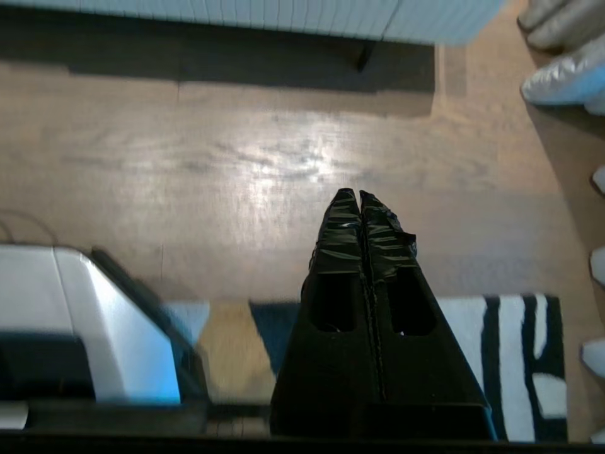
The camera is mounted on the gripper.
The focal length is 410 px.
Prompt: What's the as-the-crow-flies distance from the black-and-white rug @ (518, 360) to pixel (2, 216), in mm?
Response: 951 mm

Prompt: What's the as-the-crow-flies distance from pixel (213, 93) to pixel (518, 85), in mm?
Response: 595 mm

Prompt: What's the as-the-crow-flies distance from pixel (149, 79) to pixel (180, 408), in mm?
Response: 549 mm

